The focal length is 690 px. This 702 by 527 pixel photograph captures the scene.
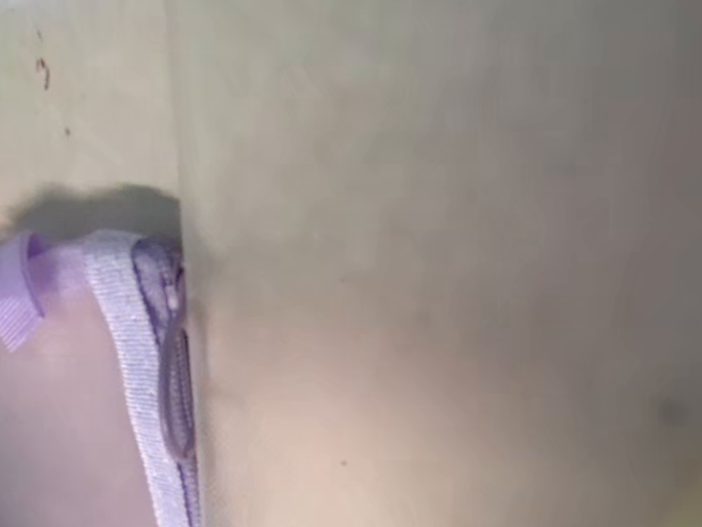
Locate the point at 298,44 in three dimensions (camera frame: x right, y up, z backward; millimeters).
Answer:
(-9, 28, -107)

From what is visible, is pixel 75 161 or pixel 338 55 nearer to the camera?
pixel 338 55

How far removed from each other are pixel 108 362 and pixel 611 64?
9.5 cm

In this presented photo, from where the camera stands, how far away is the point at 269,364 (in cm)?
12.0

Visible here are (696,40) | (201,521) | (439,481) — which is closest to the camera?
(696,40)

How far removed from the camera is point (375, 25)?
102 mm

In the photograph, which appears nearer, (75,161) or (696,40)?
(696,40)

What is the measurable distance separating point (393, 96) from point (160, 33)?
4.1 cm

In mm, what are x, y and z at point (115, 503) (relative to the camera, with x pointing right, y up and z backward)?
(-52, -50, -144)

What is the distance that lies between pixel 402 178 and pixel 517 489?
1.74 inches

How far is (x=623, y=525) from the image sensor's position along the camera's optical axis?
0.329ft

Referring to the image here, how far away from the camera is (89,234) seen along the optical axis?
129 millimetres

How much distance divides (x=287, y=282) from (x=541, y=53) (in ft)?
0.145

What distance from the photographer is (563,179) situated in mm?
96

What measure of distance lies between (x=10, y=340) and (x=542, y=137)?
0.366 feet

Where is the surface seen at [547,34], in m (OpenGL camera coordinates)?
(0.021, 0.023, -0.095)

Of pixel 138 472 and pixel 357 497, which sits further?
pixel 138 472

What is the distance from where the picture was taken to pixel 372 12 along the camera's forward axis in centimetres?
10.2

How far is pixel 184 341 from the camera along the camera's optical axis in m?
0.124

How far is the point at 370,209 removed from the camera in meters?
0.107

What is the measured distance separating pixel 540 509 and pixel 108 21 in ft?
0.328

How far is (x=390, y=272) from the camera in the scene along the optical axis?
10.8cm

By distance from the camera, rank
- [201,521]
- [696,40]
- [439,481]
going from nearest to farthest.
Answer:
1. [696,40]
2. [439,481]
3. [201,521]
